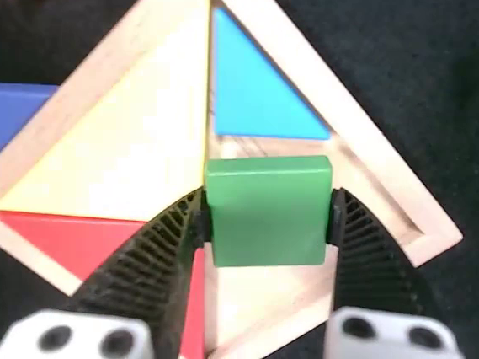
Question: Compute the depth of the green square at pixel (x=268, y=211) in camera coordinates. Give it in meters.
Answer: Approximately 0.117 m.

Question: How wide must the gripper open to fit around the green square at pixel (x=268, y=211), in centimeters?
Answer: Approximately 3.6 cm.

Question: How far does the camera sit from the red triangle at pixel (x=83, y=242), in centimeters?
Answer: Approximately 13.2 cm.

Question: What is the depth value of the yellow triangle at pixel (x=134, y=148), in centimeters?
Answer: Approximately 11.9 cm.

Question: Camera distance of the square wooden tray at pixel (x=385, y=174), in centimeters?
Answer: Approximately 12.8 cm.

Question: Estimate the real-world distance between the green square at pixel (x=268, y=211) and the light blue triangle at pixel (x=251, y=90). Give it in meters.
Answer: Approximately 0.037 m.

